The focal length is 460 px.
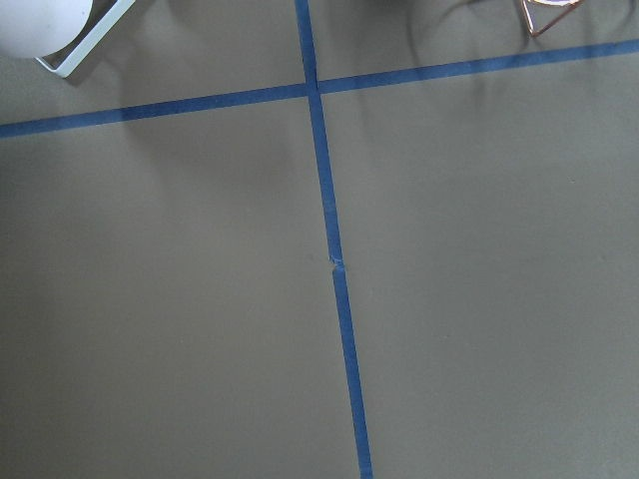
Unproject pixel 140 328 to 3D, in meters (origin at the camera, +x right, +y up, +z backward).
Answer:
(-0.139, -0.067, -0.360)

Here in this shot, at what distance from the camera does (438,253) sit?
1.186 ft

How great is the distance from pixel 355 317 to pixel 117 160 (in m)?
0.219

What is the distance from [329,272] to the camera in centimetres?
36.1

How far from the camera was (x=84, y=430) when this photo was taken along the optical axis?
36.4cm

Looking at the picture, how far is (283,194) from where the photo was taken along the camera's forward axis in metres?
0.356

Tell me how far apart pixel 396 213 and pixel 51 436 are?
323 millimetres

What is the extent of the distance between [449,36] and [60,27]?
0.263 meters

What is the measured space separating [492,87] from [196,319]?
0.290 m

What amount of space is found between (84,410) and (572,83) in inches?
17.94

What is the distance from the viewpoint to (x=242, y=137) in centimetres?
35.3

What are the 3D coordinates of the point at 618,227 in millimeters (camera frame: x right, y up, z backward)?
(234, 12, -363)

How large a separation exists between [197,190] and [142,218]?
47mm

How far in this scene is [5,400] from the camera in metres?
0.361

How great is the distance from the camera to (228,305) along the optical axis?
36.0 cm

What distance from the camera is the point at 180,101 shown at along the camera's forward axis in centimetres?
35.0

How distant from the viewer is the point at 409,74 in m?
0.353

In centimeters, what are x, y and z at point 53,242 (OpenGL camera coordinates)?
(-20.4, -0.1, -35.4)

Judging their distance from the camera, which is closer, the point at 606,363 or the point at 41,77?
the point at 41,77
